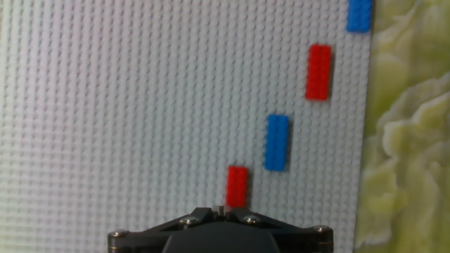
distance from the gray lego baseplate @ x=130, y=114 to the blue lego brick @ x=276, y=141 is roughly twelve centimetres
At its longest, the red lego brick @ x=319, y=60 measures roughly five centimetres.
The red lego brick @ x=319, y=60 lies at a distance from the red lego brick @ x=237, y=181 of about twelve centimetres.
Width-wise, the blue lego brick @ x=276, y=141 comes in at two centimetres.
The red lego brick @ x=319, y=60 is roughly two centimetres across.
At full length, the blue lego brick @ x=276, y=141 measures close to five centimetres.
